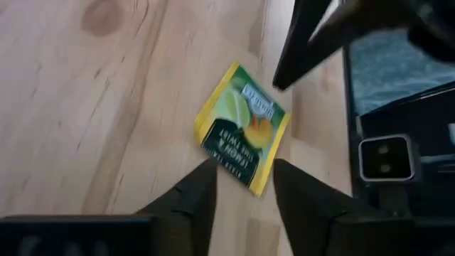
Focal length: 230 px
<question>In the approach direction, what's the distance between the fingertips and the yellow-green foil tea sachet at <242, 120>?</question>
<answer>About 2.1 in.</answer>
